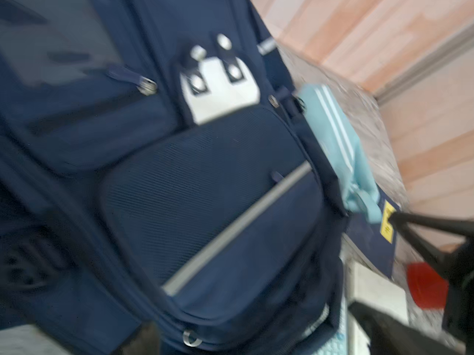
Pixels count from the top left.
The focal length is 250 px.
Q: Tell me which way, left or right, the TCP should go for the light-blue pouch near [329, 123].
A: right
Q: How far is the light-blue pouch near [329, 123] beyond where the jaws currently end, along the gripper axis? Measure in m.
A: 0.378
